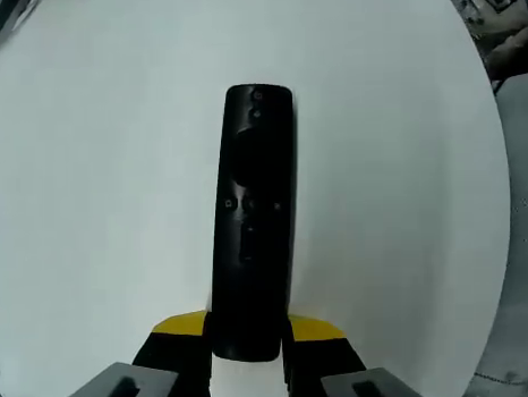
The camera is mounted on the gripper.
Q: checking depth order, the black remote control at [253, 220] or the white desk at [102, 129] nearer the camera?
A: It looks like the black remote control is nearer.
Q: Between the black remote control at [253, 220] and the white desk at [102, 129], what's the distance? Report lengths in centimetres.
A: Roughly 12.2 centimeters.
Q: Measure the width of the black remote control at [253, 220] from the image. Report lengths in centimetres.
A: Something like 3.7 centimeters.
